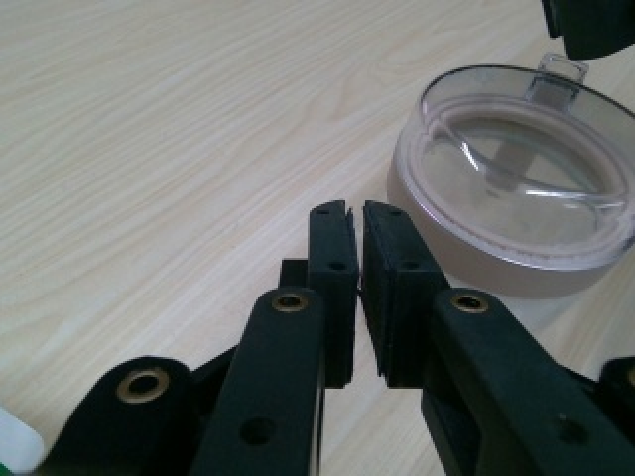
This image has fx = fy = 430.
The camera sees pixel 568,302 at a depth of 0.215 meters.
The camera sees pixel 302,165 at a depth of 0.266 meters.
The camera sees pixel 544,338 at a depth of 0.203 meters.
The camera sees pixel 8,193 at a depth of 0.242 meters.
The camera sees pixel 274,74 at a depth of 0.326 meters.
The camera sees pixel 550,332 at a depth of 0.204 meters.
